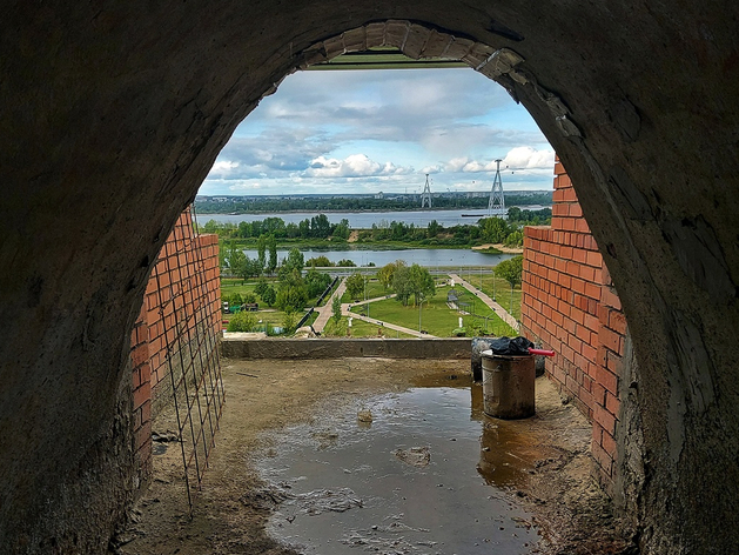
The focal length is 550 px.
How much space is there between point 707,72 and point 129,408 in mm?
2787

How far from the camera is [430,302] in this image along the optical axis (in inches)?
435

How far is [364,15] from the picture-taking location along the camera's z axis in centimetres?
212

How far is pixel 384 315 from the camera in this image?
1083 centimetres

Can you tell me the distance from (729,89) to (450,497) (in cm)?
263

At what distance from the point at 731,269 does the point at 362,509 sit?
2302 millimetres

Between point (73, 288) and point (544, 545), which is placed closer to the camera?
point (73, 288)

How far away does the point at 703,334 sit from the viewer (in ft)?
5.29

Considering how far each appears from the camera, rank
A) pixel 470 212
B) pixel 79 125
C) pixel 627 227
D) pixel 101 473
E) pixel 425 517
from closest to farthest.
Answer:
pixel 79 125 < pixel 627 227 < pixel 101 473 < pixel 425 517 < pixel 470 212

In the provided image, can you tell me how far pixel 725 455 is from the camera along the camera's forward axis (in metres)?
1.72

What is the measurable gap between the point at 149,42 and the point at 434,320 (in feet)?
30.0

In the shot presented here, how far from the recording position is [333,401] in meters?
4.78

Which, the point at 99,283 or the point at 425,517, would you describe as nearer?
the point at 99,283

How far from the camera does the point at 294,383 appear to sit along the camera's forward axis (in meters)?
5.29

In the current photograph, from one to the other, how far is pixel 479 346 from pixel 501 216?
6.06 meters

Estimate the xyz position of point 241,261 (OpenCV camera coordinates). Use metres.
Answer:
(-2.40, -0.30, 10.28)

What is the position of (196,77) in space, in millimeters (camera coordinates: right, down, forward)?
(-511, -592, 1621)

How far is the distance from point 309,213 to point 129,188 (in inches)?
463

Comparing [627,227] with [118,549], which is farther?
[118,549]

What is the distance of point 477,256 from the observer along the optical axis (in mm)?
11453

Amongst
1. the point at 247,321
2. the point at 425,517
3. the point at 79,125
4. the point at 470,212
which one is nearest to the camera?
the point at 79,125

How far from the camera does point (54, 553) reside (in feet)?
6.63

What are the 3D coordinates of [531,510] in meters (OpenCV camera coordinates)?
(0.88, 1.27, 2.98)
